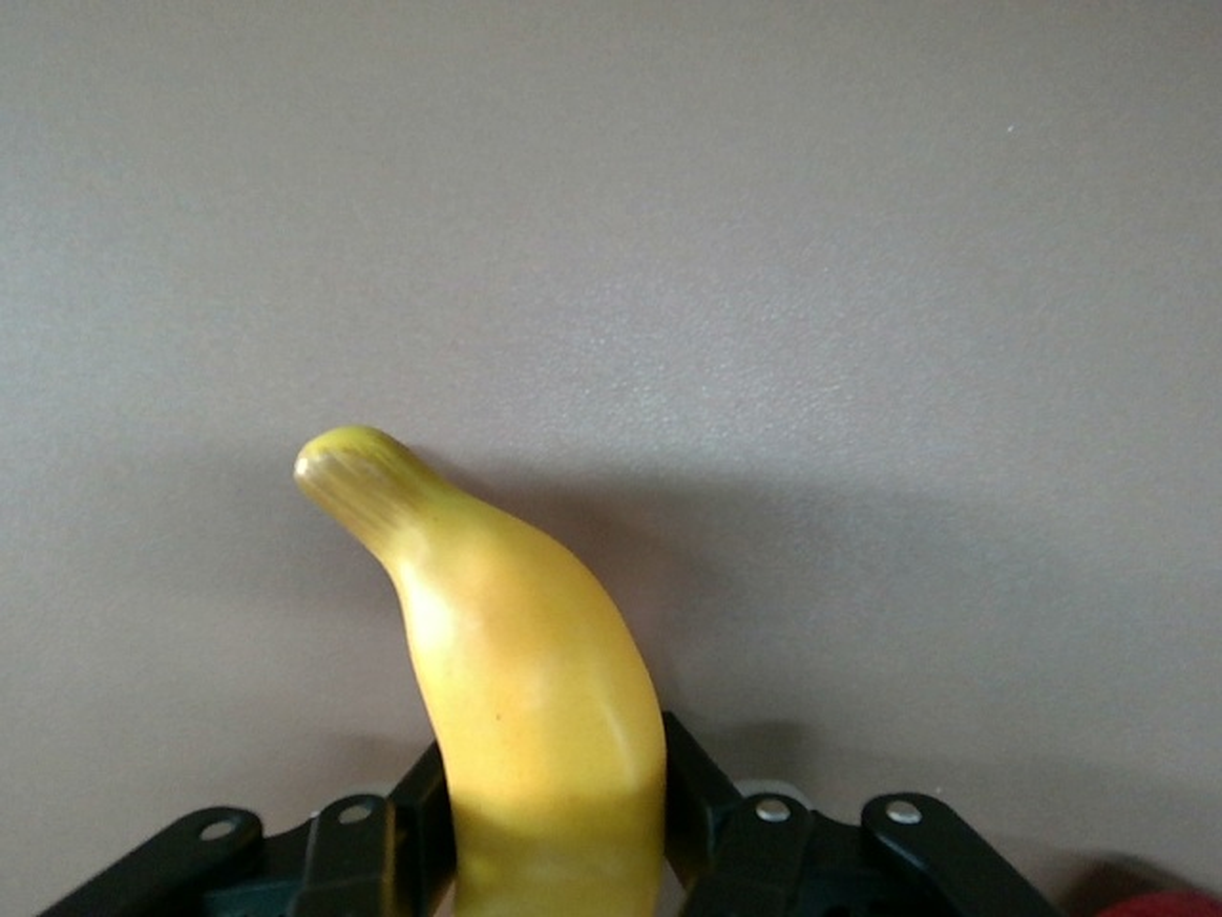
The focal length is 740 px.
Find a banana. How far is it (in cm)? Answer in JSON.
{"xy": [537, 688], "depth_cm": 11.3}
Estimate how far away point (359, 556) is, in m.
0.151
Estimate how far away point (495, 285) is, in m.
0.149
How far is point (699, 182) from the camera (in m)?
0.147
